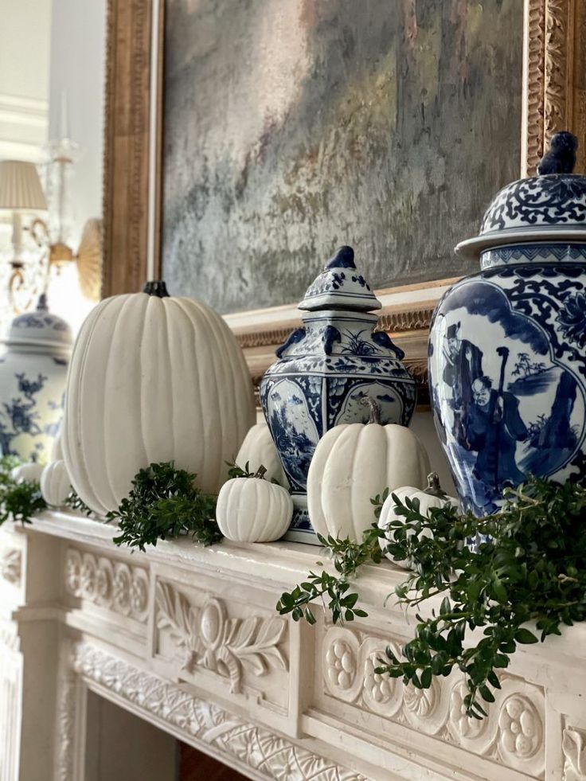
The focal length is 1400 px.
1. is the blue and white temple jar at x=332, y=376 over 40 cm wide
No.
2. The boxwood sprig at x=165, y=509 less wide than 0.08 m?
No.
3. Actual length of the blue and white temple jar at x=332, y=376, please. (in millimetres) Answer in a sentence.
Tip to tip, the blue and white temple jar at x=332, y=376 measures about 362 mm.
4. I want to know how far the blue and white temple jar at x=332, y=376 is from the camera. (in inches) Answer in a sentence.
The depth of the blue and white temple jar at x=332, y=376 is 65.9 in.
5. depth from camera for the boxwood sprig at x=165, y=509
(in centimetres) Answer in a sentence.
The depth of the boxwood sprig at x=165, y=509 is 178.6 cm.
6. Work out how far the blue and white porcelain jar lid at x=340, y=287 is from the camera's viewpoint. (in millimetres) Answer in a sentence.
In camera coordinates, the blue and white porcelain jar lid at x=340, y=287 has a depth of 1714 mm.
